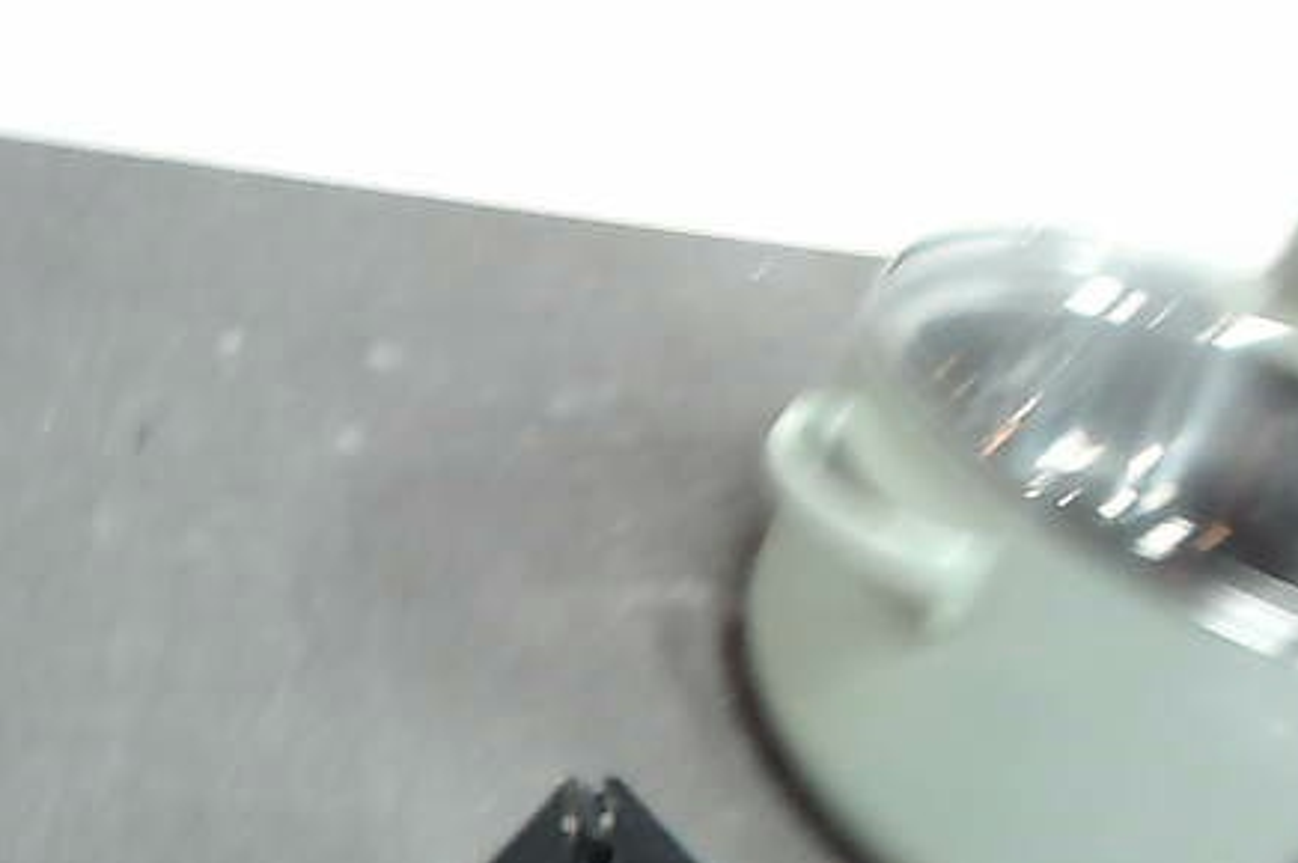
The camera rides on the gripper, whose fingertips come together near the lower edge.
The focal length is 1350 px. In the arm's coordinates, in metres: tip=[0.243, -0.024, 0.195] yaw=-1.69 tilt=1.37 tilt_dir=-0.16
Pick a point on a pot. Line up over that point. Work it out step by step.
Pot: pixel (1046, 763)
Spot straight below the gripper: below the picture
Error right in the picture ~ 0.135 m
Error up in the picture ~ 0.155 m
Picture right, in the arm's axes = (cos(yaw), sin(yaw)) = (cos(-1.69), sin(-1.69)) = (-0.119, -0.993)
Picture up, in the arm's axes = (-sin(yaw), cos(yaw)) = (0.993, -0.119)
Move = error right * picture right + error up * picture up = 0.135 * (-0.119, -0.993) + 0.155 * (0.993, -0.119) = (0.138, -0.152) m
Goal = tip + move = (0.243, -0.024) + (0.138, -0.152) = (0.381, -0.176) m
Distance to move = sqrt(0.138**2 + (-0.152)**2) = 0.205 m
Lined up before the move (within 0.02 m)? 0.205 >= 0.02, so no
